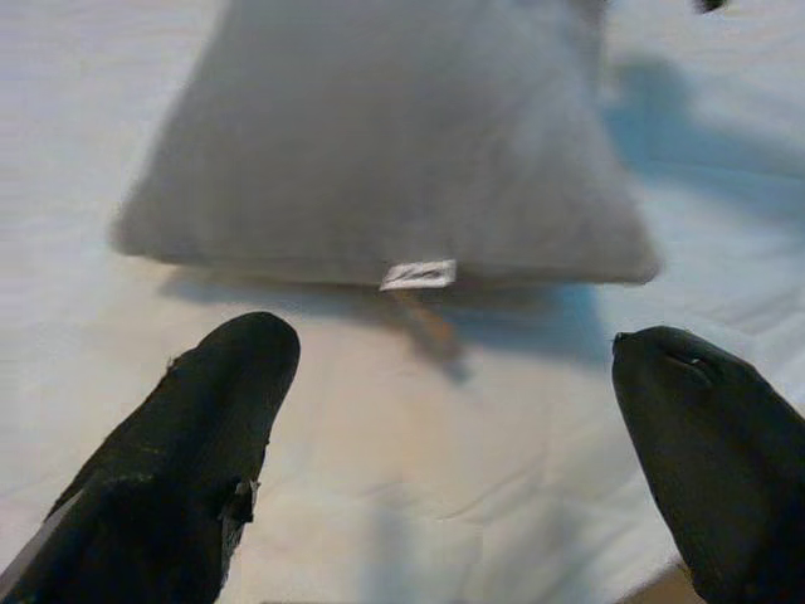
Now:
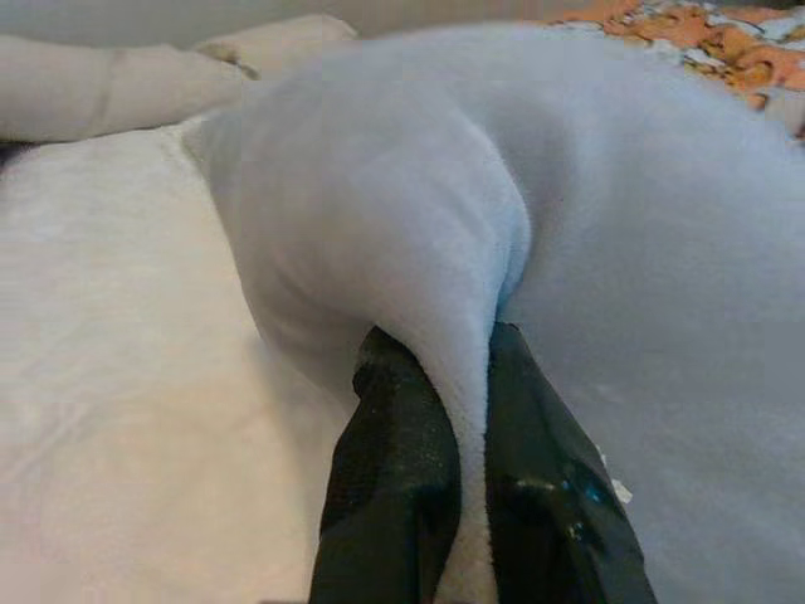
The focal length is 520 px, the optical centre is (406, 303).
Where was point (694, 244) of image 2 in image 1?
out of view
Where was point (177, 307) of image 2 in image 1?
[77, 91]
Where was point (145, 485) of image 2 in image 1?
[82, 230]
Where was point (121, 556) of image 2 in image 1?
[76, 280]
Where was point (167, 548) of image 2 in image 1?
[113, 267]
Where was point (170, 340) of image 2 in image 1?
[76, 120]
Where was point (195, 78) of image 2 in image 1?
out of view
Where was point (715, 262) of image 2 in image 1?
out of view
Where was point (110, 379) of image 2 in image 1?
[28, 162]
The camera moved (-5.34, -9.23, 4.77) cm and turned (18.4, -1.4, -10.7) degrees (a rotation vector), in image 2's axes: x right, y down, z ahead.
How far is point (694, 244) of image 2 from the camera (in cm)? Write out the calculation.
Match in image 1: out of view, so can't triangulate
Depth: about 9.8 cm
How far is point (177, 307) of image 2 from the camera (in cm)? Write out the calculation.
Match in image 1: (77, 91)
Lens distortion: small
Corrected for the turn = (77, 91) rotated by (-18.4, 1.4, 10.7) degrees = (148, 220)
Disparity in y = 220 - 307 = -87 px
Pixels from centre = 220 - 303 = -83 px
Depth = (focal length * move down - pixels from centre * move ahead) / disparity = (520 * (-9.23) - (-83) * 4.77) / (-87) = (-4799.6 - (-395.91)) / (-87) = -4403.69 / (-87) = 50.6 cm
